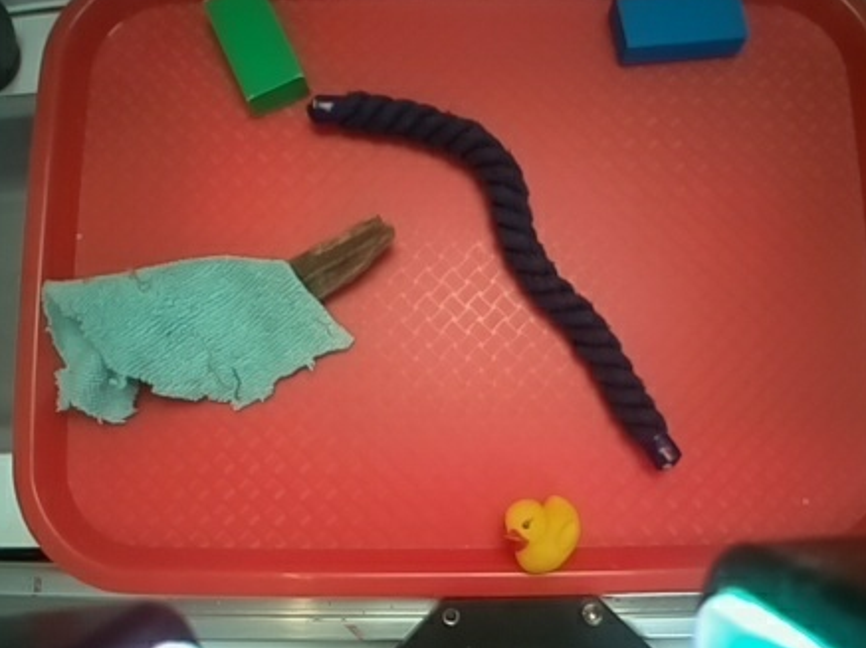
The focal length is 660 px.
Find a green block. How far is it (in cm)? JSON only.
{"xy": [254, 44], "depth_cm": 30.8}
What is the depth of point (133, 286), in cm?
29.2
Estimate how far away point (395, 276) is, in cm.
30.9
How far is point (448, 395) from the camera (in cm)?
30.4
